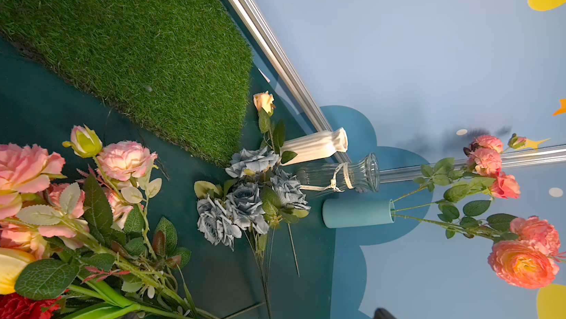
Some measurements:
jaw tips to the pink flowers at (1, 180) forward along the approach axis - 0.091 meters
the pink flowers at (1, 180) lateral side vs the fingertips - left
